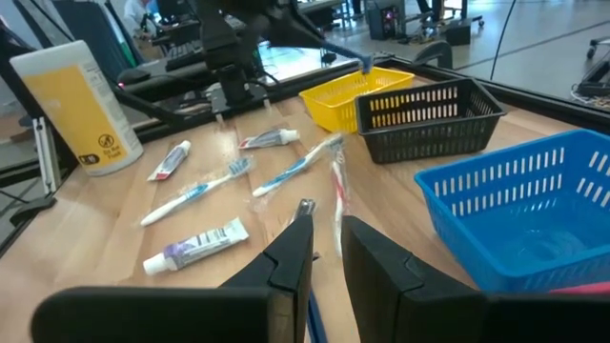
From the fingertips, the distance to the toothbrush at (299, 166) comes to 0.30 meters.
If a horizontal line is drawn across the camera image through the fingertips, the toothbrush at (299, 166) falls above it.
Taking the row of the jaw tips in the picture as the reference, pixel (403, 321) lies below it.
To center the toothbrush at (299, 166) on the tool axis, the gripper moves 0.01 meters left and 0.08 meters down.
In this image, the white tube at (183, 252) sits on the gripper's left.
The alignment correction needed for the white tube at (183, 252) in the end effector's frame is 0.13 meters left and 0.12 meters down.
